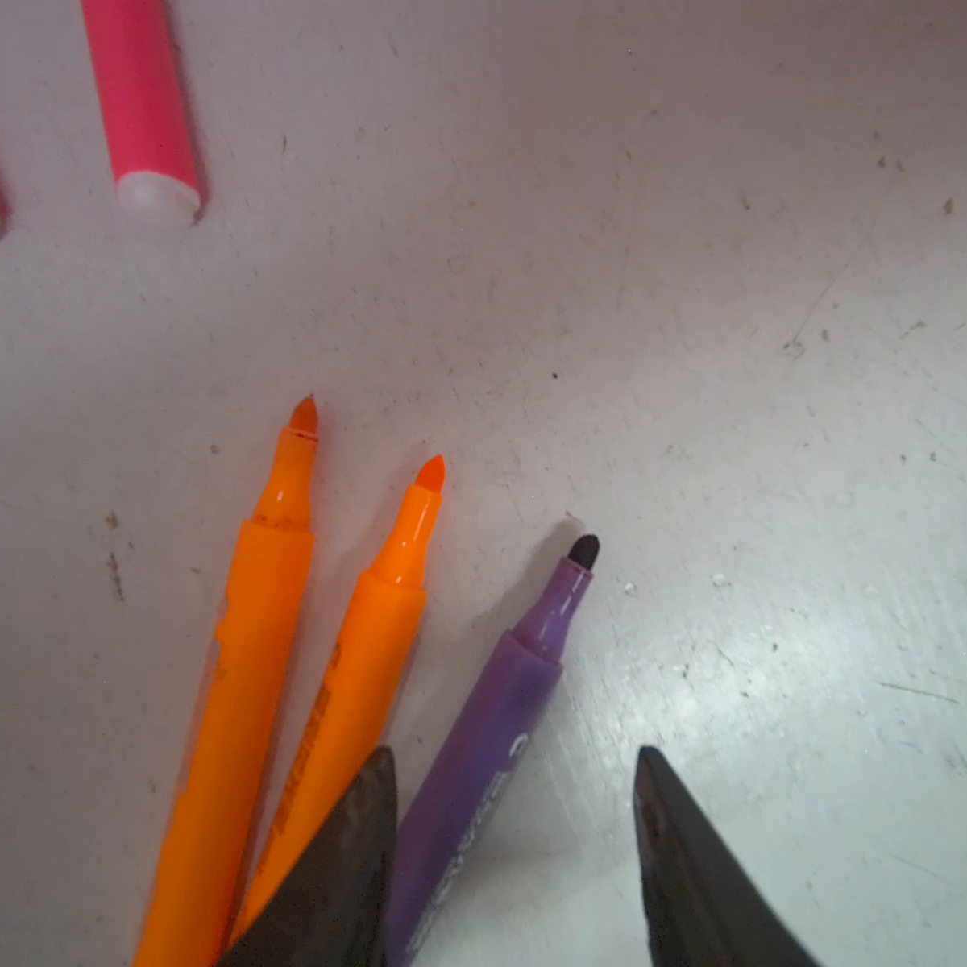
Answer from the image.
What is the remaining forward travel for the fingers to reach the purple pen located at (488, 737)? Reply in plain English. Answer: Something like 0.012 metres.
